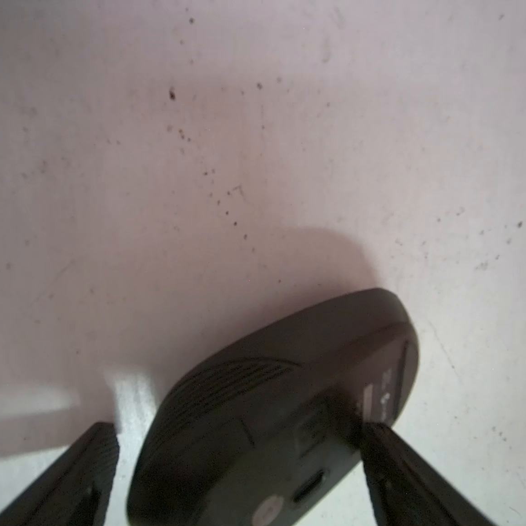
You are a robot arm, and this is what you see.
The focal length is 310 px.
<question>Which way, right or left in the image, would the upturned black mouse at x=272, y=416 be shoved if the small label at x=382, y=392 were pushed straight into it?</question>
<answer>left</answer>
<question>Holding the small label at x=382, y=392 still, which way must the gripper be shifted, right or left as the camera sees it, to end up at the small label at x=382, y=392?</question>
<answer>right</answer>
